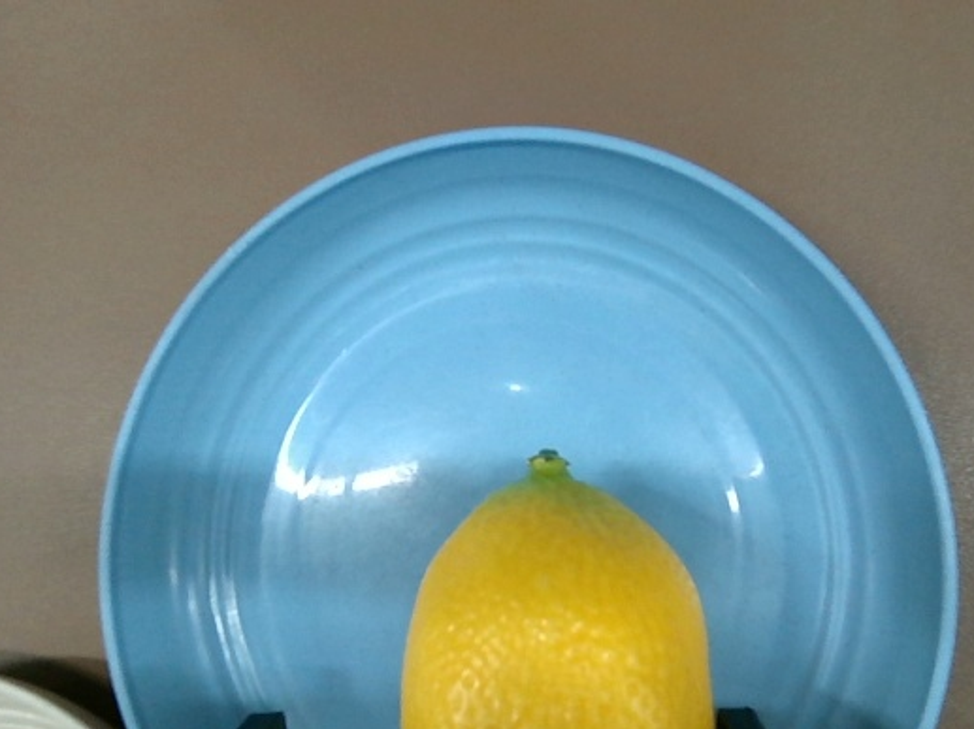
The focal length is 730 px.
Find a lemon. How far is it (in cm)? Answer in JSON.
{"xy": [558, 714], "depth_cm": 11.8}
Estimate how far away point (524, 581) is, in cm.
12.6
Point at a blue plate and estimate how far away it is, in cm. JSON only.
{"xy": [475, 300], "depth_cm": 18.7}
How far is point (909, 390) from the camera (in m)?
0.14
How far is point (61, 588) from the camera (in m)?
0.21
